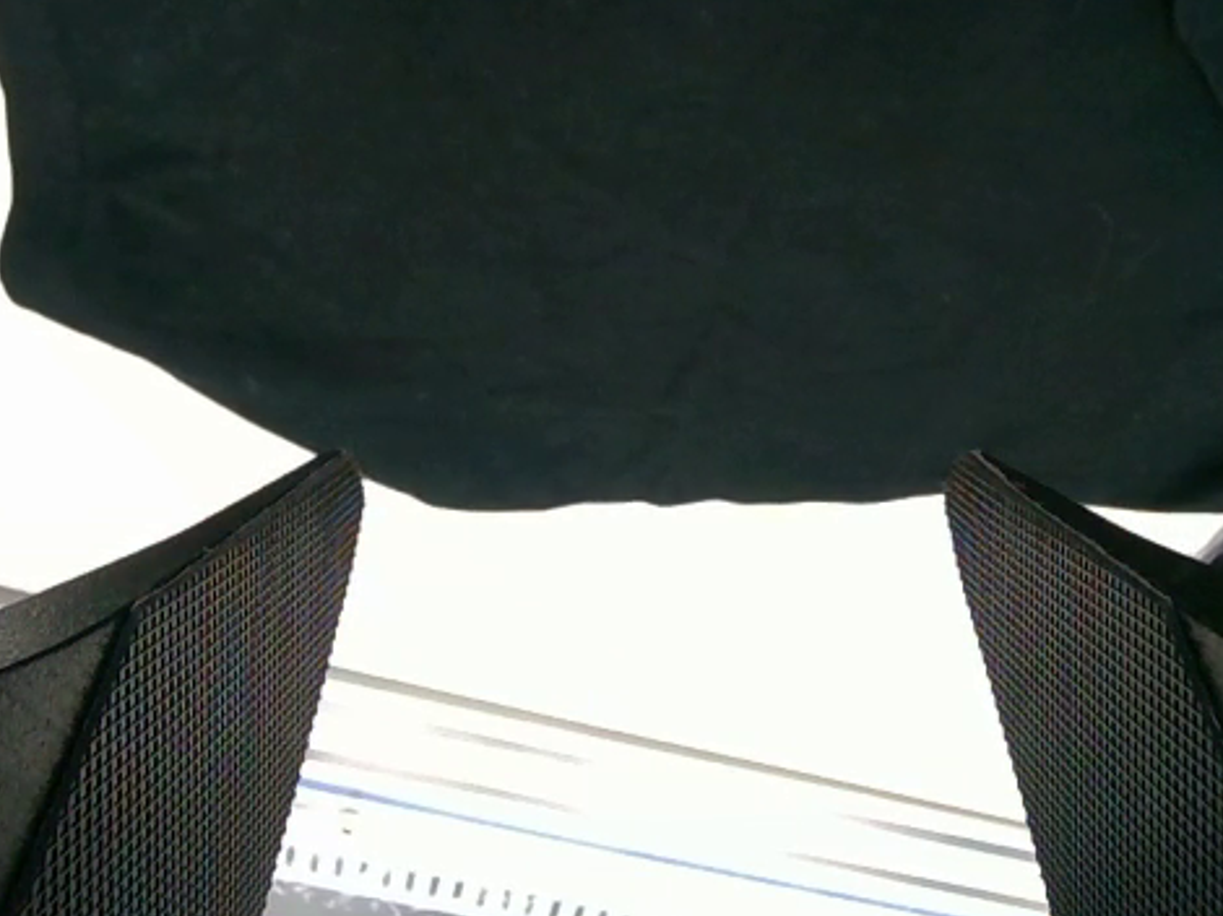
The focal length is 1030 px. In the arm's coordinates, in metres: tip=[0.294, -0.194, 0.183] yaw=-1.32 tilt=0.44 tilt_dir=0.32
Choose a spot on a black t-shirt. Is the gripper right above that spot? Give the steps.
Black t-shirt: pixel (558, 121)
Going straight down, the gripper lands at: (674, 178)
Offset right in the picture ~ -0.033 m
Offset up in the picture ~ 0.016 m
Picture right, in the arm's axes = (cos(yaw), sin(yaw)) = (cos(-1.32), sin(-1.32)) = (0.248, -0.969)
Picture up, in the arm's axes = (-sin(yaw), cos(yaw)) = (0.969, 0.248)
Move = offset right * picture right + offset up * picture up = -0.033 * (0.248, -0.969) + 0.016 * (0.969, 0.248) = (0.007, 0.036) m
Goal = tip + move = (0.294, -0.194) + (0.007, 0.036) = (0.301, -0.158) m
Distance to move = sqrt(0.007**2 + 0.036**2) = 0.037 m
Lined up (within 0.02 m)? 0.037 >= 0.02, so no
